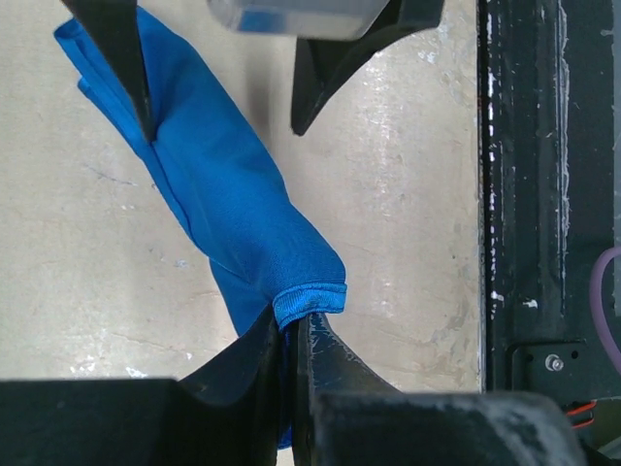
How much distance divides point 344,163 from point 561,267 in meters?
0.196

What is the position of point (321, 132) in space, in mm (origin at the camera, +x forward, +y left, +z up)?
(307, -8, 74)

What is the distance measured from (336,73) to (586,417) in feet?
1.100

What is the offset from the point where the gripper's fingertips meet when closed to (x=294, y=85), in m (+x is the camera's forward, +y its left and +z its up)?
(0.104, 0.004, 0.115)

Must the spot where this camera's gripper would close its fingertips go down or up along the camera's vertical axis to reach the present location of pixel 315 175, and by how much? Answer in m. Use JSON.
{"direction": "up", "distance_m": 0.068}

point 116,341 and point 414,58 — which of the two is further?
point 414,58

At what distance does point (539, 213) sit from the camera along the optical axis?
1.085ft

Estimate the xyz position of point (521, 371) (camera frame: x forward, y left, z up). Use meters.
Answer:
(0.323, -0.167, -0.109)

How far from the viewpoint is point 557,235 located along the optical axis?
33.2 centimetres

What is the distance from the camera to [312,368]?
0.087 metres

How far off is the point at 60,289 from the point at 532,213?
352 millimetres

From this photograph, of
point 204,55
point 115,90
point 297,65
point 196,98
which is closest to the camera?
point 196,98

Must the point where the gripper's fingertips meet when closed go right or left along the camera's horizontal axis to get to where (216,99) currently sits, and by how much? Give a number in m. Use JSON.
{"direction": "left", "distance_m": 0.044}

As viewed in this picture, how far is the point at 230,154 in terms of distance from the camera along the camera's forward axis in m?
0.187

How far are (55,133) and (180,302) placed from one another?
139 millimetres

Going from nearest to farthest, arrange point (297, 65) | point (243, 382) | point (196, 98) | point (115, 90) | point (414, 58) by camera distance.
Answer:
point (243, 382) < point (196, 98) < point (297, 65) < point (115, 90) < point (414, 58)

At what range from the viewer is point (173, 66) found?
242 mm

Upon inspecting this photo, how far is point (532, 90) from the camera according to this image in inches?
13.04

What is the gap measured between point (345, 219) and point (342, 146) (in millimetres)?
55

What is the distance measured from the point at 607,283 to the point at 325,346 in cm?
33.9

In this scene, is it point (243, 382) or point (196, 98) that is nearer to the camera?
point (243, 382)

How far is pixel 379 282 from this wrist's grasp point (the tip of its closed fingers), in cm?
17.5

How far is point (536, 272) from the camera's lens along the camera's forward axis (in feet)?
1.081

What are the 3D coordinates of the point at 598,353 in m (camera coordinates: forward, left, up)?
(0.334, -0.236, -0.099)

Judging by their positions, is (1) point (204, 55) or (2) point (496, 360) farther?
(2) point (496, 360)

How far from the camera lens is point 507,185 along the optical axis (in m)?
0.328

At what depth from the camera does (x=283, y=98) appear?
0.992ft
